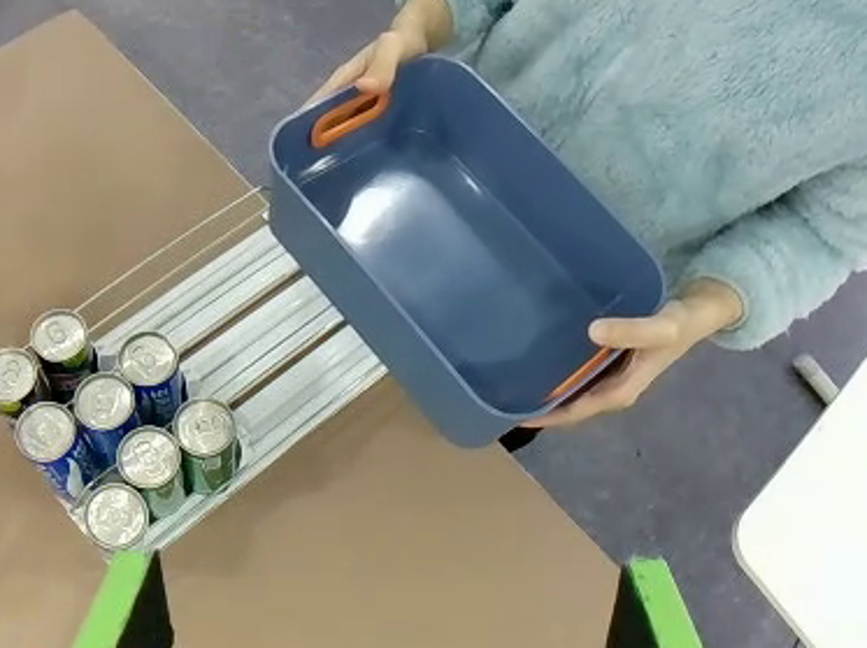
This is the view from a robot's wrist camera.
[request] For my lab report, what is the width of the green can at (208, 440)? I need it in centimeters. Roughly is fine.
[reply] 5 cm
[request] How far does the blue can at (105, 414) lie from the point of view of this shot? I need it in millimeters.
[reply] 660 mm
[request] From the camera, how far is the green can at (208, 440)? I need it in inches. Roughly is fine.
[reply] 26 in
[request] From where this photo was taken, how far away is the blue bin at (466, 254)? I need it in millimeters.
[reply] 702 mm
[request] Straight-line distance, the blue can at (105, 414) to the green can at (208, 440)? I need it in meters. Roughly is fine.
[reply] 0.09 m
